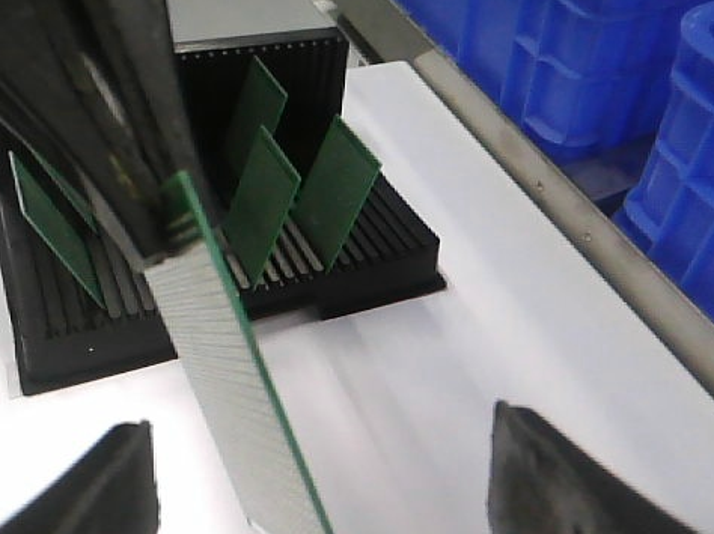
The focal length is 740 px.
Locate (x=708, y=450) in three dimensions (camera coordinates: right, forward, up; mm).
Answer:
(201, 443, -105)

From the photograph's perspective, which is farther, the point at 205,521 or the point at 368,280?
the point at 368,280

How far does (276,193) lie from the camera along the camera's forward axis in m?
0.411

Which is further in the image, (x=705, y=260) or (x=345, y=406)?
(x=705, y=260)

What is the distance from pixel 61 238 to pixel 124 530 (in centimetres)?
32.5

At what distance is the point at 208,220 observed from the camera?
0.133m

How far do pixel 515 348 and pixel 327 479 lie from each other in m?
0.154

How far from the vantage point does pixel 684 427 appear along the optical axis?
0.452 metres

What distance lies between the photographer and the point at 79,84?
123 mm

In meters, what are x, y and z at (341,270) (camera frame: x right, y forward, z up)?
(-0.010, 0.452, -0.002)

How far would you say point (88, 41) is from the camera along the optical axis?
0.421 feet

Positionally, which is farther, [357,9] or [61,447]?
[357,9]

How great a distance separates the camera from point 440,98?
0.665 m

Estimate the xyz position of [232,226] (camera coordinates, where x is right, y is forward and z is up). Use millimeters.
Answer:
(-77, 452, 25)

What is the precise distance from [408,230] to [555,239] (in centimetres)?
12.8

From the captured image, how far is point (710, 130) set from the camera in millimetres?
419

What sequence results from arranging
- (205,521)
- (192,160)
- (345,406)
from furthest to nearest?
(345,406) → (205,521) → (192,160)

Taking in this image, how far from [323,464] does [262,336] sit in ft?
0.297

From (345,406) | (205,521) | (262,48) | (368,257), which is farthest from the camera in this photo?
(262,48)

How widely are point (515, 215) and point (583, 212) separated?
4.9 centimetres

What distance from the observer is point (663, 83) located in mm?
537

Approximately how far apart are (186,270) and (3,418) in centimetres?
29.8

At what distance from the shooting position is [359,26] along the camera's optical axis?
0.771 metres
